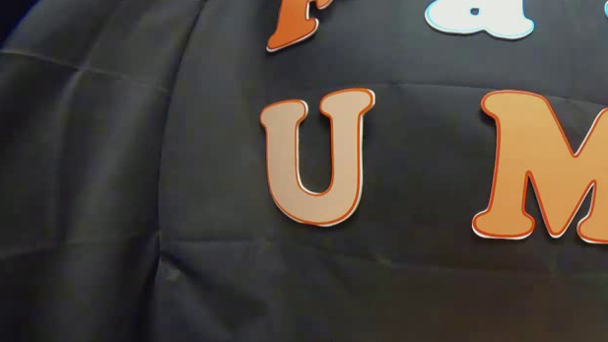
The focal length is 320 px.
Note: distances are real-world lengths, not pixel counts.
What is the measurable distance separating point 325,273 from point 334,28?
643mm

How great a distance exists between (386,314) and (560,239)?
39.7cm

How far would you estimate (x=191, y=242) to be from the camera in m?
0.747

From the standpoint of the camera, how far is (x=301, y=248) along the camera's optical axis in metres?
0.687

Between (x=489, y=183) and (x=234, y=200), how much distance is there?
570 millimetres

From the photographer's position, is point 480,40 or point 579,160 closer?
point 579,160

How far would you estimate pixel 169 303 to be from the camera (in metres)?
0.699

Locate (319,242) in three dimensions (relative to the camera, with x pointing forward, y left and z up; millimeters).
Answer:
(664, -31, -173)

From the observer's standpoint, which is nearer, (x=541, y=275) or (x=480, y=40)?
(x=541, y=275)

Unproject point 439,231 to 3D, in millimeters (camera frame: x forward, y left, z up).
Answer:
(538, -252, -127)

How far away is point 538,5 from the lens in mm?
463

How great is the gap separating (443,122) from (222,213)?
1.804 feet

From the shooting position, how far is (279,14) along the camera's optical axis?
2.602 feet

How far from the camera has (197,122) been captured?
31.85 inches

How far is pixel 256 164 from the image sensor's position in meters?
0.758

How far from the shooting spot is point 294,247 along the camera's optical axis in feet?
2.287

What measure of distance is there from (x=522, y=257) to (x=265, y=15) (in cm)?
95.9

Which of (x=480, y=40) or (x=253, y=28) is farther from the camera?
(x=253, y=28)

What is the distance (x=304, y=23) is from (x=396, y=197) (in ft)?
1.845

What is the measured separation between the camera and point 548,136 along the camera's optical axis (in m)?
0.439

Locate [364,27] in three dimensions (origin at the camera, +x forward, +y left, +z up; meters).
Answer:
(0.670, -0.105, 0.388)
